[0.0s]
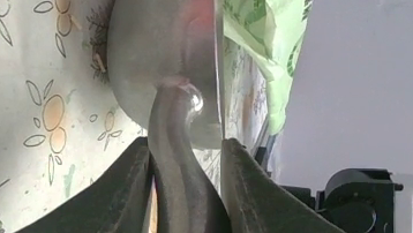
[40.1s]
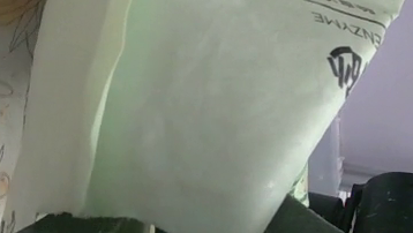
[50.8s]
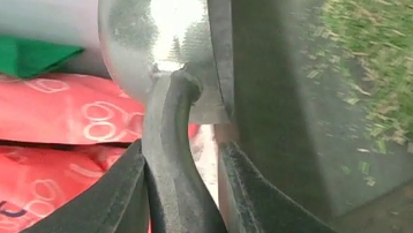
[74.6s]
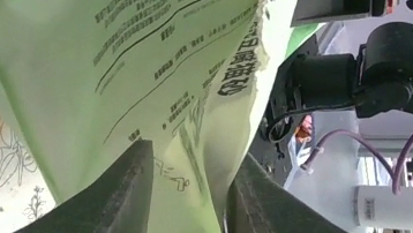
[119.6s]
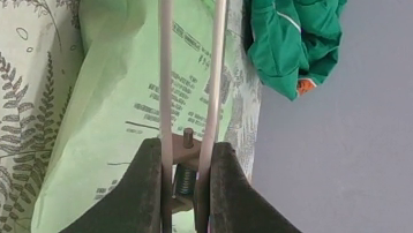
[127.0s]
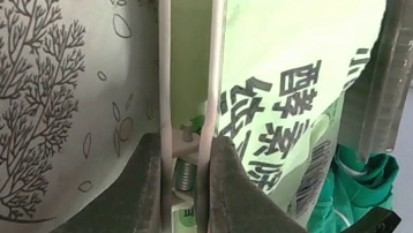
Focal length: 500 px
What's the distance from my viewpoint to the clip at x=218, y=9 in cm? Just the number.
13.2
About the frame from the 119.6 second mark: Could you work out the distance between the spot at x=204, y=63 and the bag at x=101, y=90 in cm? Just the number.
12.4
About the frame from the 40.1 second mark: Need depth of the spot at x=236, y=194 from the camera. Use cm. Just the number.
8.9
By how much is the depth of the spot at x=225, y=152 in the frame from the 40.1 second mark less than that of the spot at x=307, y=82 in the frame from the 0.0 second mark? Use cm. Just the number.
71.8
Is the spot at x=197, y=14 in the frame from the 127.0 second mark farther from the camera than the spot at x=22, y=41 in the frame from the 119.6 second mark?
nope
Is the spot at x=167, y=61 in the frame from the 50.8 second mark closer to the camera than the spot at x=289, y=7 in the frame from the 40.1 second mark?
nope
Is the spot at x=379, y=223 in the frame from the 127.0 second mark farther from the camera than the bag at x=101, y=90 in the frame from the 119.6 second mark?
yep
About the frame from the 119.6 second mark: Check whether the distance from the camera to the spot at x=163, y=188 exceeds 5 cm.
yep
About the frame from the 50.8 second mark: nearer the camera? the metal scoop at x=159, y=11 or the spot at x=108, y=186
spot at x=108, y=186
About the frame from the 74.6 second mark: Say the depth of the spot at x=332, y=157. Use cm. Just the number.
71.1
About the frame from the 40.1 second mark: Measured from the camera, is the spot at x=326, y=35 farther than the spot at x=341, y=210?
nope
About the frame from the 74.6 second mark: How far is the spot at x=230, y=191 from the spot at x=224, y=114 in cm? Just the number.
2.0
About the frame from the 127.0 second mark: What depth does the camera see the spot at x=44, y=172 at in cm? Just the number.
11.3
